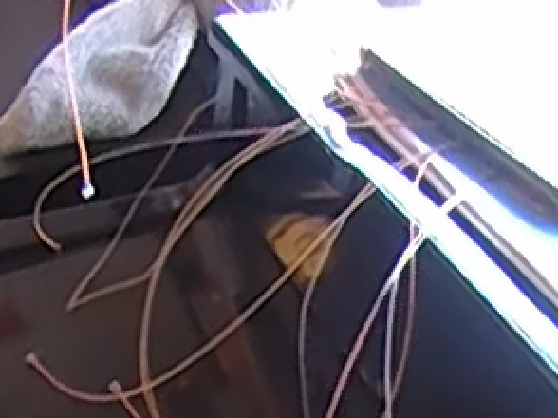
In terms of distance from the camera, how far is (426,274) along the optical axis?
427 millimetres

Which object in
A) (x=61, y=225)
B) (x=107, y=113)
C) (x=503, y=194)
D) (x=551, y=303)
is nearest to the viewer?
(x=551, y=303)

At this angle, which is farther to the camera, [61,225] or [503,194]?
[61,225]

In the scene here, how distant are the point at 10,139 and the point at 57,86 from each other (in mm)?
54

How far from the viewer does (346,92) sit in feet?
1.775

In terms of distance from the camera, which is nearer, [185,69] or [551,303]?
[551,303]

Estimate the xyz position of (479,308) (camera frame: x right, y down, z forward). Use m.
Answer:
(0.073, 0.036, 0.422)

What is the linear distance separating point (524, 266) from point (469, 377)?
0.151 feet

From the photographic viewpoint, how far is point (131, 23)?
2.598 feet

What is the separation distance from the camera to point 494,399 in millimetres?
422

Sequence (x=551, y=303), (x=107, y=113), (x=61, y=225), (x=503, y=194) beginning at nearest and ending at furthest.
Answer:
(x=551, y=303) < (x=503, y=194) < (x=61, y=225) < (x=107, y=113)

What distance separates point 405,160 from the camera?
48.2cm

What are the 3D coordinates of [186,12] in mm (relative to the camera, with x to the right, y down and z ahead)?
(-65, -138, 789)

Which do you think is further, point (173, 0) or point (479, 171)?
point (173, 0)

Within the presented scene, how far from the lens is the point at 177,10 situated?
789 millimetres

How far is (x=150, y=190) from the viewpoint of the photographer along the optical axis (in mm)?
652

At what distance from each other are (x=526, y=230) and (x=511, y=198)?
0.085 feet

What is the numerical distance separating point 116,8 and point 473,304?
449mm

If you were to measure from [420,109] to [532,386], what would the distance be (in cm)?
15.6

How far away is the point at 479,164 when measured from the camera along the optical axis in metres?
0.479

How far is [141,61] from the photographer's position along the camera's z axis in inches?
30.65

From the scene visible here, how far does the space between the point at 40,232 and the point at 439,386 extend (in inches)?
10.73

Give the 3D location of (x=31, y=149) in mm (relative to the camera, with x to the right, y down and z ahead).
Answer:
(-174, -42, 786)
